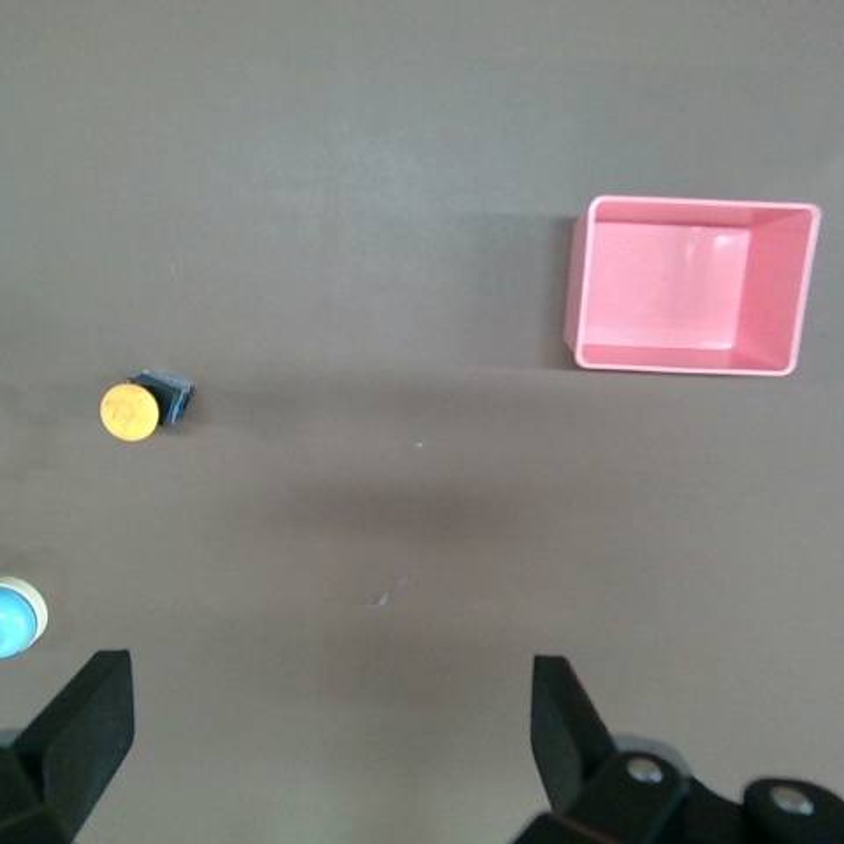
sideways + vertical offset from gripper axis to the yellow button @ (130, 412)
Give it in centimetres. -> Left: 15.6 cm / up: 3.4 cm.
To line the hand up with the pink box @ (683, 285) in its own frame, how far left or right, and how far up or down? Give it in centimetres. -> Right: 23.6 cm / up: 12.3 cm.
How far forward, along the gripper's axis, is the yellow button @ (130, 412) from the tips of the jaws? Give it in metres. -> 0.299 m.
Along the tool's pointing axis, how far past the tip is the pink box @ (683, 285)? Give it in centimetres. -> 35.3 cm.
